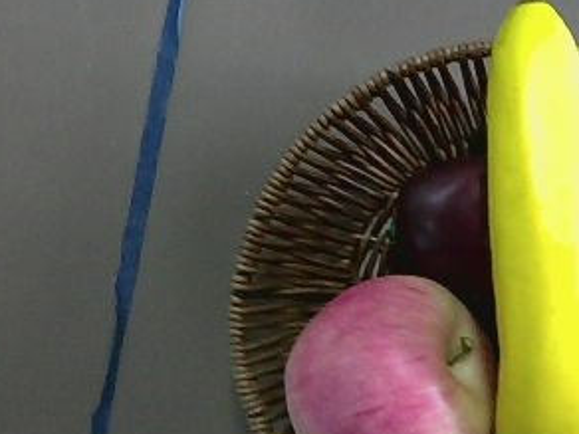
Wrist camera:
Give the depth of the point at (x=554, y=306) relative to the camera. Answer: 29.6 cm
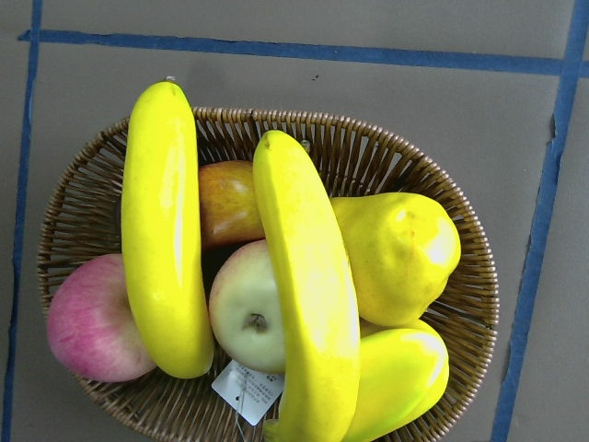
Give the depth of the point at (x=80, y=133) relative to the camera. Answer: 34.6 cm
